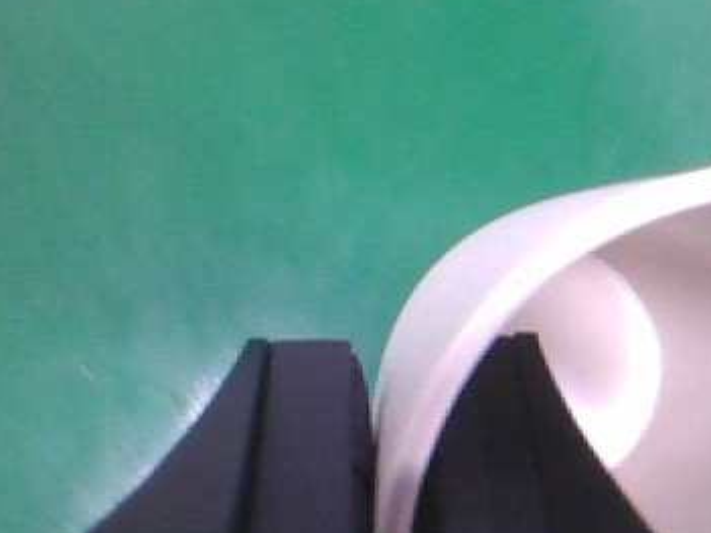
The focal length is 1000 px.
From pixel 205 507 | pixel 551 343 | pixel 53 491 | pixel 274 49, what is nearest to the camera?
pixel 205 507

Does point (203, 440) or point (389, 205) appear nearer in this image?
point (203, 440)

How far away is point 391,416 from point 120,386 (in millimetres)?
208

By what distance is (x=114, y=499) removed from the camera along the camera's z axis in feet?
0.942

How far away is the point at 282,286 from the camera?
0.297 m

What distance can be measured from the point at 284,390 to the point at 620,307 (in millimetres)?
85

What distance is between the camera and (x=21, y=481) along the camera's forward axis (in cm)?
29.0

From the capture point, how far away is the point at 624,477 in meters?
0.175

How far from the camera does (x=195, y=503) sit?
3.28 inches

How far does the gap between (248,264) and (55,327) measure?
0.191 feet

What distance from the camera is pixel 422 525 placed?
8.5 centimetres

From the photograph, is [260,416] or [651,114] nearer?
[260,416]

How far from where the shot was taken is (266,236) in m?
0.301

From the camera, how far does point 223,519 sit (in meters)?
0.080

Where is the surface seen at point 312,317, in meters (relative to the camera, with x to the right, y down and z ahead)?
(-0.012, 0.015, 0.295)

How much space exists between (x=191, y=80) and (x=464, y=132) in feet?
0.289

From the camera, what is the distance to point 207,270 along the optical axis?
0.300 m

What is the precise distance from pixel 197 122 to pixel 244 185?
26 mm

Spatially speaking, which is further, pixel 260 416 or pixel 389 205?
pixel 389 205

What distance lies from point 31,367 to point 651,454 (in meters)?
0.190

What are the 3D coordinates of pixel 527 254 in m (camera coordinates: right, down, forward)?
(0.016, -0.001, 0.093)

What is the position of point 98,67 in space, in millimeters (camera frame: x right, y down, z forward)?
(-82, -63, 318)

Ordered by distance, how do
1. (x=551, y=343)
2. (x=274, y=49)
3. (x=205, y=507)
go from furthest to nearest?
(x=274, y=49)
(x=551, y=343)
(x=205, y=507)
